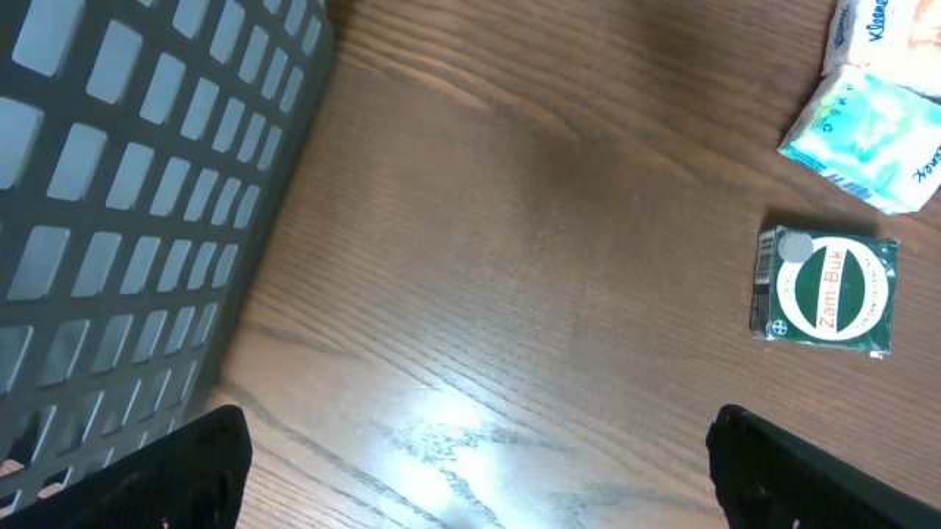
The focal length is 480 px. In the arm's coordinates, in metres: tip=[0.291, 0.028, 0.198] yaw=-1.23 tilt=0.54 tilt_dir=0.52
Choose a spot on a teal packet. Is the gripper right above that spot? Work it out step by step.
Teal packet: at (863, 137)
Where the gripper would land: (506, 345)
Offset right in the picture: about 0.192 m
Offset up in the picture: about 0.117 m
Picture right, in the arm's axes = (cos(yaw), sin(yaw)) = (cos(-1.23), sin(-1.23)) = (0.334, -0.942)
Picture up, in the arm's axes = (-sin(yaw), cos(yaw)) = (0.942, 0.334)
Move = offset right * picture right + offset up * picture up = 0.192 * (0.334, -0.942) + 0.117 * (0.942, 0.334) = (0.174, -0.142) m
New position = tip + move = (0.291, 0.028) + (0.174, -0.142) = (0.465, -0.114) m
Distance to move = sqrt(0.174^2 + (-0.142)^2) = 0.225 m
Lined up (within 0.02 m)? 0.225 >= 0.02, so no
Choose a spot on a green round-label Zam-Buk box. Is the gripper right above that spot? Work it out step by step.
Green round-label Zam-Buk box: at (825, 272)
Where the gripper would land: (506, 345)
Offset right in the picture: about 0.174 m
Offset up in the picture: about 0.044 m
Picture right, in the arm's axes = (cos(yaw), sin(yaw)) = (cos(-1.23), sin(-1.23)) = (0.334, -0.942)
Picture up, in the arm's axes = (-sin(yaw), cos(yaw)) = (0.942, 0.334)
Move = offset right * picture right + offset up * picture up = 0.174 * (0.334, -0.942) + 0.044 * (0.942, 0.334) = (0.100, -0.149) m
New position = tip + move = (0.291, 0.028) + (0.100, -0.149) = (0.391, -0.121) m
Distance to move = sqrt(0.100^2 + (-0.149)^2) = 0.179 m
Lined up (within 0.02 m)? 0.179 >= 0.02, so no
